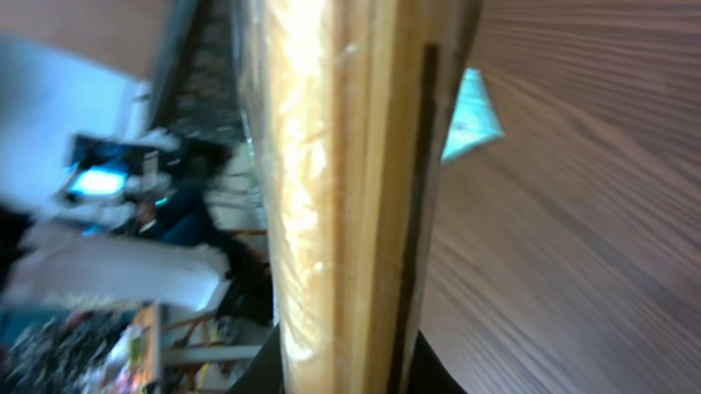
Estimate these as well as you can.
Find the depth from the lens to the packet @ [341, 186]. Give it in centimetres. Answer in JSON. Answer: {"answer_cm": 5.9}
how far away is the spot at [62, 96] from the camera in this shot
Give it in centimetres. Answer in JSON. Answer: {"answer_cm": 308.0}
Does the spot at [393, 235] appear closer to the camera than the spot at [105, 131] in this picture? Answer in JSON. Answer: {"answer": true}
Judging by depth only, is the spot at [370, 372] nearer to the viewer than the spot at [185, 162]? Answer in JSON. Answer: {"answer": true}
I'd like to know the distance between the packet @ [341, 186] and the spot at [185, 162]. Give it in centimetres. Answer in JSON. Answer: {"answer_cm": 367.4}
